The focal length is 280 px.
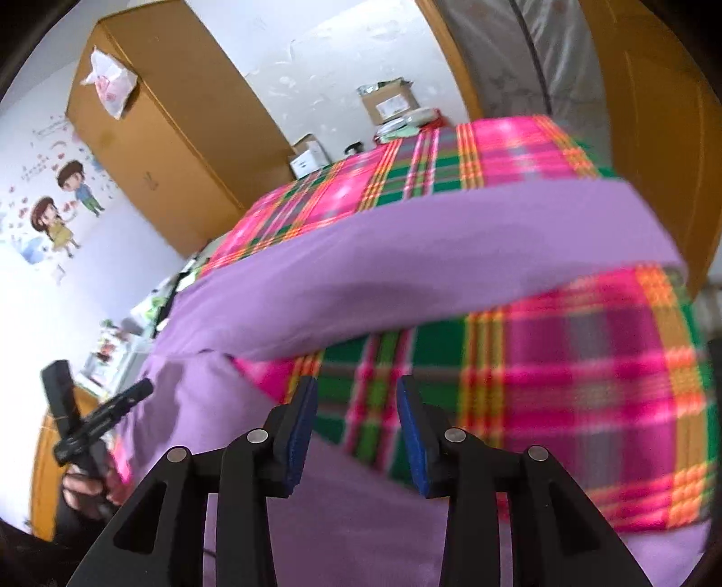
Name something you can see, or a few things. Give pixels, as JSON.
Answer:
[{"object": "long band", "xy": [406, 253]}]

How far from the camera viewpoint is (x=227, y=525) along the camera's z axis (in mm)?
42

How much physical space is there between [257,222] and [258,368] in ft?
1.321

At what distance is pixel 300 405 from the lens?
94 mm

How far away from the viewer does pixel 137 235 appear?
126.1 cm

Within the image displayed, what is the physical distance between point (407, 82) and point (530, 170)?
1061 millimetres

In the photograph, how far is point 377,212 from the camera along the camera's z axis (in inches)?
12.18

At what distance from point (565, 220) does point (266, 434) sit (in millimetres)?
256

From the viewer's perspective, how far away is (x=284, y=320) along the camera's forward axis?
0.268m

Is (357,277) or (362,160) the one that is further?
(362,160)

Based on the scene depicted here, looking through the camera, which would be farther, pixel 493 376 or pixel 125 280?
pixel 125 280

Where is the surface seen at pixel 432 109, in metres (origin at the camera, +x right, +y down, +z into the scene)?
(0.283, -0.789, 0.860)

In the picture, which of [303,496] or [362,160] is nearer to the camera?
[303,496]

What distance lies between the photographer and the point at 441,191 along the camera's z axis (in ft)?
0.977

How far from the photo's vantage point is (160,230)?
52.64 inches

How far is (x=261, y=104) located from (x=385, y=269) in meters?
1.464

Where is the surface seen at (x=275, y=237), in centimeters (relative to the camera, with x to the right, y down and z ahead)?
(-14.1, -12.2, 44.1)

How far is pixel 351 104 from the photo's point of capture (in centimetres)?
106.4
